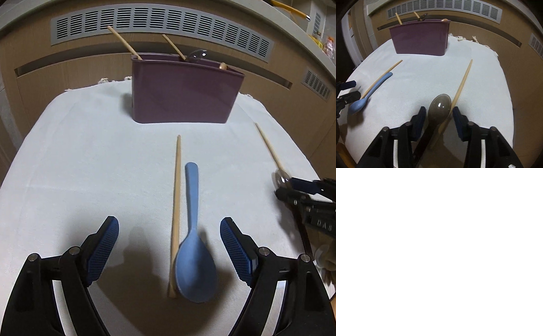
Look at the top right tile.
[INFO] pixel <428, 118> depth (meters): 0.112
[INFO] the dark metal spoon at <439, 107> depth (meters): 0.115
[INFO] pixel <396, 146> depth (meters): 0.084
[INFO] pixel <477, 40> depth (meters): 0.285
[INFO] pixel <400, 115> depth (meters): 0.118
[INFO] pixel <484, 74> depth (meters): 0.184
